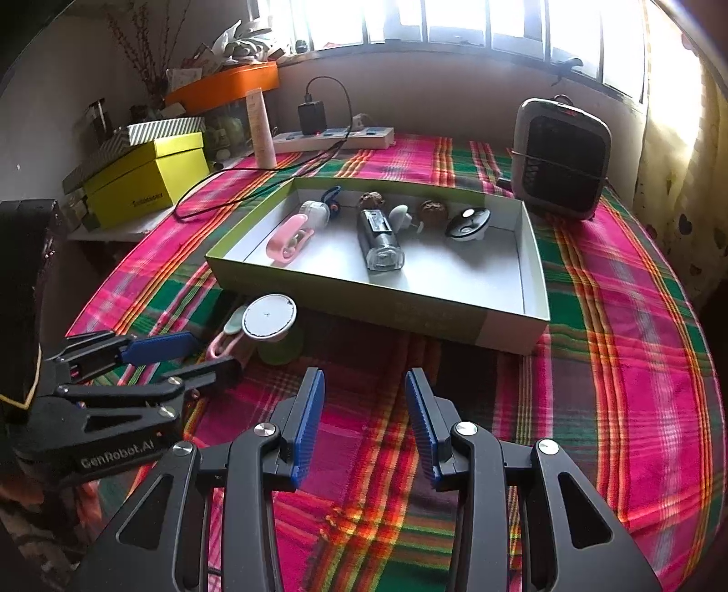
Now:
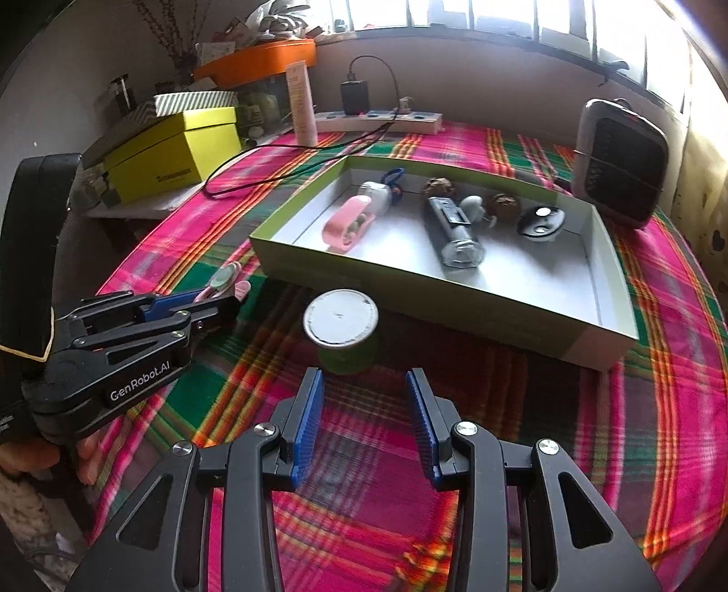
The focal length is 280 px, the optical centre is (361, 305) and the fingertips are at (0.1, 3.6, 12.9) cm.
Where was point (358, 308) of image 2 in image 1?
[283, 308]
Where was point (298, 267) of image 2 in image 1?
[246, 280]
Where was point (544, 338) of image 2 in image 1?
[450, 326]
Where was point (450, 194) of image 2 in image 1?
[380, 205]
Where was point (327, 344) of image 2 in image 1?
[256, 337]
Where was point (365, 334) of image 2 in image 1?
[285, 328]
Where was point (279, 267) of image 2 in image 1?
[231, 281]
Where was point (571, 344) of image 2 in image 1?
[479, 330]
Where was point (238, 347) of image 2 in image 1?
[198, 348]
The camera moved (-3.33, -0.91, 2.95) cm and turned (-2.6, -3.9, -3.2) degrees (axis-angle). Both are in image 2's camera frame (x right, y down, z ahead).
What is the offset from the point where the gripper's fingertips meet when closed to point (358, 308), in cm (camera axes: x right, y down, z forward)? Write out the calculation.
In image 1: (283, 308)
Lens distortion: small
With the camera's turn undone = (283, 308) rotated by (2.6, 3.9, 3.2) degrees = (303, 292)
Disparity in x = 303 − 358 = -55 px
Pixels from centre = 303 − 361 = -58 px
Depth = (focal length × move right − pixels from centre × move ahead) / disparity = (280 × (-3.33) − (-58) × 2.95) / (-55) = (-932.4 − (-171.1)) / (-55) = -761.3 / (-55) = 13.8 cm
Right of the camera = (x − centre x) × depth / focal length = (358 − 361) × 13.8 / 280 = -0.1 cm
Down from the camera = (y − centre y) × depth / focal length = (308 − 305) × 13.8 / 280 = 0.1 cm
From the fingertips = (right, down, depth) − fingertips = (-0.1, 0.1, 13.8) − (0.1, 3.6, 12.9) = (-0.2, -3.5, 0.9) cm
Between the fingers? no
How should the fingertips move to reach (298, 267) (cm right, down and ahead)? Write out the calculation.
In image 1: (246, 280)
Lens distortion: too large to triangulate
Depth by eye ≈ 16.7 cm
Right of the camera = (x − centre x) × depth / focal length = (298 − 361) × 16.7 / 280 = -3.8 cm
Down from the camera = (y − centre y) × depth / focal length = (267 − 305) × 16.7 / 280 = -2.3 cm
From the fingertips = (right, down, depth) − fingertips = (-3.8, -2.3, 16.7) − (0.1, 3.6, 12.9) = (-3.9, -5.9, 3.8) cm
Between the fingers? no
